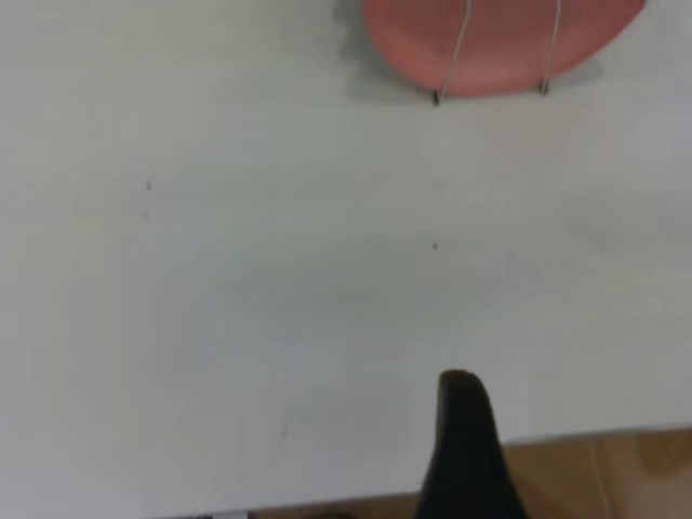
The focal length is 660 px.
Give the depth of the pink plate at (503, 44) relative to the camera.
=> 43.9 cm.
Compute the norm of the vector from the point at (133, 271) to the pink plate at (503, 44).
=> 27.8 cm.
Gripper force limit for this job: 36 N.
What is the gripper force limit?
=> The gripper force limit is 36 N.
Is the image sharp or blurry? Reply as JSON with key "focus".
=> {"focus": "blurry"}
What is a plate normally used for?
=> Holding or serving food
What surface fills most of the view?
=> It is a flat, whitish surface with a few small dark marks.
